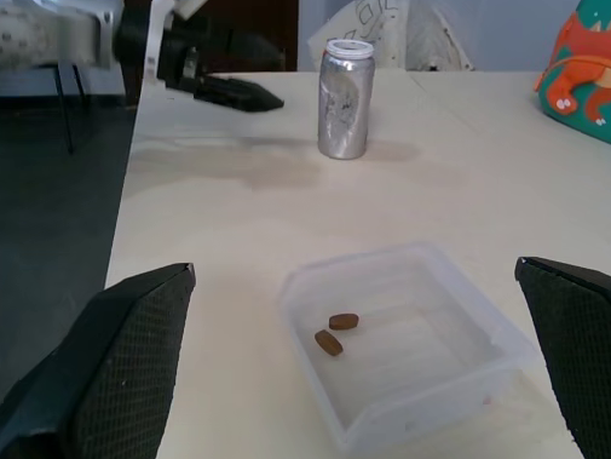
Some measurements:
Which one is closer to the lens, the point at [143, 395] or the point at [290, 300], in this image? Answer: the point at [143, 395]
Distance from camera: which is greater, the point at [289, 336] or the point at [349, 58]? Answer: My answer is the point at [349, 58].
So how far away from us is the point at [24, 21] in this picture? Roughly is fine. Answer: Around 0.35 metres.
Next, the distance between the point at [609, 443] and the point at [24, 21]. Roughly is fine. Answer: Straight line: 0.42 metres.
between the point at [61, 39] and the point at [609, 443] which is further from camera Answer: Probably the point at [61, 39].
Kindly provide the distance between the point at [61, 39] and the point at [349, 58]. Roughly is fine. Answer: ~0.24 metres
